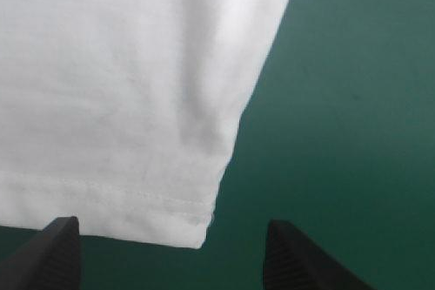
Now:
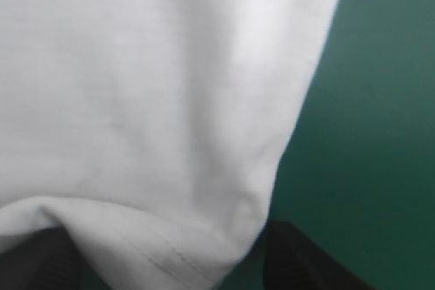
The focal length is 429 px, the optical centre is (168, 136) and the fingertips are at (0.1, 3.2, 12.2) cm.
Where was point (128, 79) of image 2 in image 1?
[143, 48]
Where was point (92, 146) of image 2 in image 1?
[112, 94]
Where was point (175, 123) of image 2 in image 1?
[172, 82]
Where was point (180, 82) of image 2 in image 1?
[179, 53]
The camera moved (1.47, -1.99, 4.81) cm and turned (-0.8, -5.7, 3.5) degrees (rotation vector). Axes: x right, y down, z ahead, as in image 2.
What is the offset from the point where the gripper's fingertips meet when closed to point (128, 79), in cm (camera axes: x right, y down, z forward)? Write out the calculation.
Match in image 1: (143, 48)
Lens distortion: small
Corrected for the turn = (143, 48) rotated by (0.8, 5.7, -3.5) degrees = (180, 42)
Parallax in x = 180 - 128 = 52 px
Pixels from centre = 180 - 168 = 12 px
Depth = (focal length × move right - pixels from centre × move ahead) / parallax = (429 × 1.47 - 12 × 4.81) / 52 = (630.63 - 57.72) / 52 = 572.91 / 52 = 11.0 cm
Right of the camera = (x - centre x) × depth / focal length = (128 - 168) × 11.0 / 429 = -1.0 cm
Down from the camera = (y - centre y) × depth / focal length = (79 - 136) × 11.0 / 429 = -1.5 cm
Offset = (right, down, depth) - fingertips = (-1.0, -1.5, 11.0) - (0.1, 3.2, 12.2) = (-1.1, -4.7, -1.2) cm
Is that point where the fingertips would close? no
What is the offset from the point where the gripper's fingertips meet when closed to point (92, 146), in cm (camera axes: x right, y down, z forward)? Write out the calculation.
Match in image 1: (112, 94)
Lens distortion: small
Corrected for the turn = (112, 94) rotated by (0.8, 5.7, -3.5) degrees = (152, 90)
Parallax in x = 152 - 92 = 60 px
Pixels from centre = 152 - 168 = -16 px
Depth = (focal length × move right - pixels from centre × move ahead) / parallax = (429 × 1.47 - (-16) × 4.81) / 60 = (630.63 - (-76.96)) / 60 = 707.59 / 60 = 11.8 cm
Right of the camera = (x - centre x) × depth / focal length = (92 - 168) × 11.8 / 429 = -2.1 cm
Down from the camera = (y - centre y) × depth / focal length = (146 - 136) × 11.8 / 429 = 0.3 cm
Offset = (right, down, depth) - fingertips = (-2.1, 0.3, 11.8) - (0.1, 3.2, 12.2) = (-2.2, -2.9, -0.4) cm
Is that point where the fingertips would close? no
